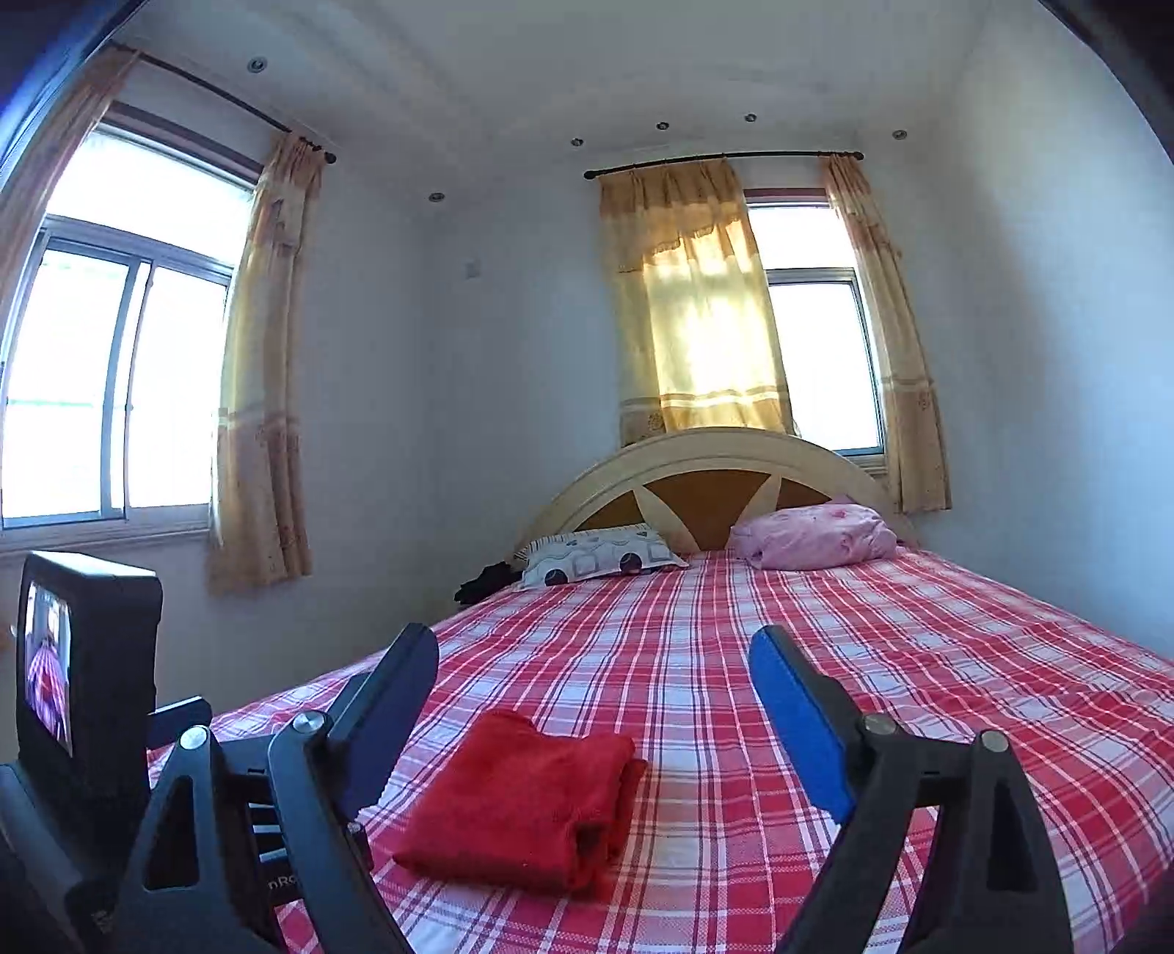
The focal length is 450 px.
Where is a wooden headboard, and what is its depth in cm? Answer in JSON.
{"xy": [698, 481], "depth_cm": 195.5}
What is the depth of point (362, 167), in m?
1.678
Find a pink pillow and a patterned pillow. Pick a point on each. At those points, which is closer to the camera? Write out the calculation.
Pink pillow: pixel (825, 534), depth ≈ 141.4 cm
Patterned pillow: pixel (585, 555), depth ≈ 162.6 cm
Depths: 141.4 < 162.6
Closer to the camera: pink pillow
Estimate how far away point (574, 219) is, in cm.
211.8
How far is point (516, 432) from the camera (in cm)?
223.9
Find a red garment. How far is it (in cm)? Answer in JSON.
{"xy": [527, 809], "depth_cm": 33.7}
